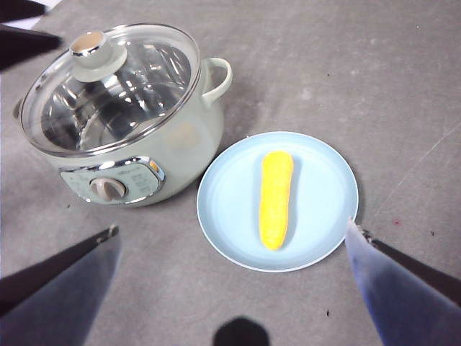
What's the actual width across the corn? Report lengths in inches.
Looks like 1.4 inches.
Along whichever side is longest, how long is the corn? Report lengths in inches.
About 5.0 inches, I think.
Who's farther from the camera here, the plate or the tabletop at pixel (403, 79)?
The tabletop lies farther out.
